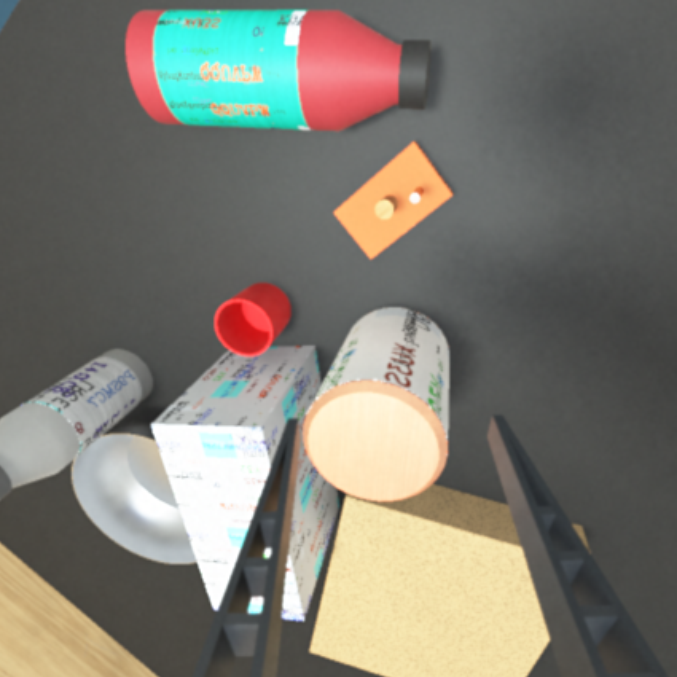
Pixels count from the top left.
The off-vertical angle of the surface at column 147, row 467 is 90 degrees.
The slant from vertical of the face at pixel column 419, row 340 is 0 degrees.
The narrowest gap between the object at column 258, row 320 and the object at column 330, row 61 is 0.099 meters.
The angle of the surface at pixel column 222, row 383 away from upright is 0 degrees.
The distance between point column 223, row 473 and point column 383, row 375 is 0.114 meters.
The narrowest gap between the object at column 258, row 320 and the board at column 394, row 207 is 0.068 meters.
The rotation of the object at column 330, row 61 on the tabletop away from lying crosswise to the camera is 1 degree.
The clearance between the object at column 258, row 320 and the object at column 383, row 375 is 0.044 meters.
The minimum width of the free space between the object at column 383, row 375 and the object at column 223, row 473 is 0.023 meters.
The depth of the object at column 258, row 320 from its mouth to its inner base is 0.037 meters.
